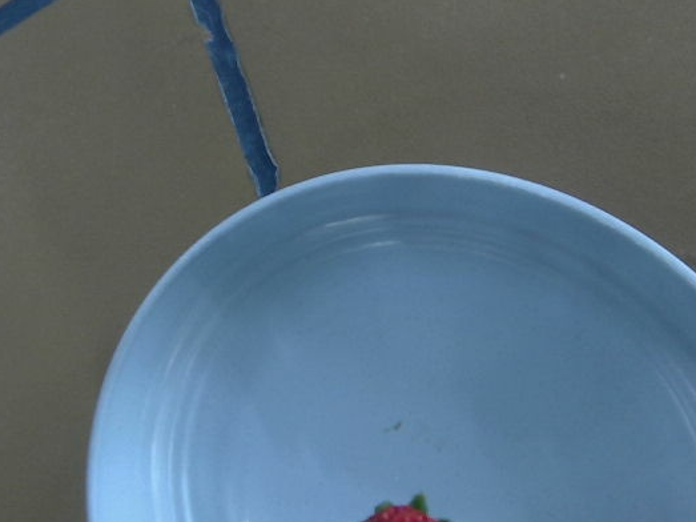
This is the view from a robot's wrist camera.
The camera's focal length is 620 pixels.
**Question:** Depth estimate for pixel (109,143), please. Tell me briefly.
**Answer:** Estimated at 21.9 centimeters.

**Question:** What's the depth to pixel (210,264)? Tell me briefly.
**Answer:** The depth is 18.2 centimeters.

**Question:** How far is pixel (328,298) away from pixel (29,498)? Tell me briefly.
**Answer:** Straight line: 15.0 centimeters.

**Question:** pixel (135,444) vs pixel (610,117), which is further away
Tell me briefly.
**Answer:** Probably pixel (135,444).

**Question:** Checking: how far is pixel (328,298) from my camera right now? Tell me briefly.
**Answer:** Close to 19.0 centimeters.

